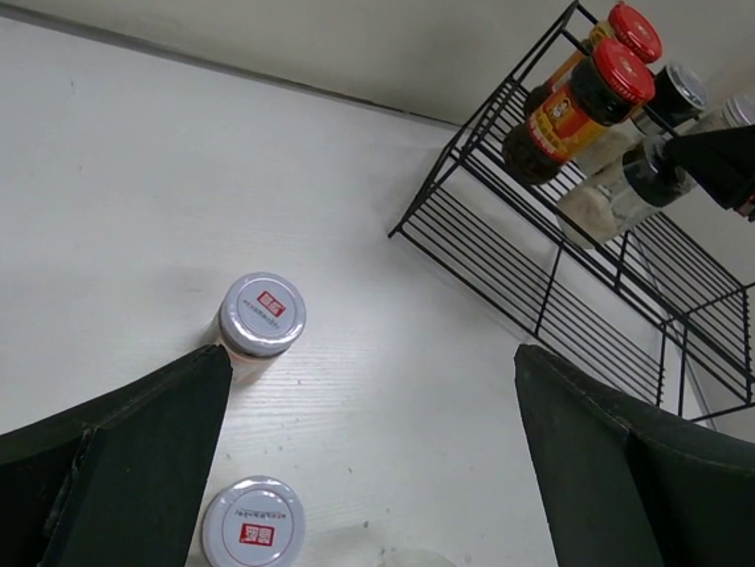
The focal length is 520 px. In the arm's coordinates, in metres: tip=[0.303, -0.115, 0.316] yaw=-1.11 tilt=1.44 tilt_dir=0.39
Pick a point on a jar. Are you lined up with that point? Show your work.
Jar: pixel (260, 318)
Going straight down, the gripper lands at: (190, 504)
Gap right in the picture ≈ 0.011 m
Gap up in the picture ≈ 0.113 m
Picture right, in the arm's axes = (cos(yaw), sin(yaw)) = (cos(-1.11), sin(-1.11)) = (0.445, -0.896)
Picture up, in the arm's axes = (-sin(yaw), cos(yaw)) = (0.896, 0.445)
Move = gap right * picture right + gap up * picture up = 0.011 * (0.445, -0.896) + 0.113 * (0.896, 0.445) = (0.106, 0.040) m
New position = tip + move = (0.303, -0.115) + (0.106, 0.040) = (0.409, -0.075) m
Length of the move = sqrt(0.106^2 + 0.040^2) = 0.113 m
Lined up (within 0.02 m)? 0.113 >= 0.02, so no
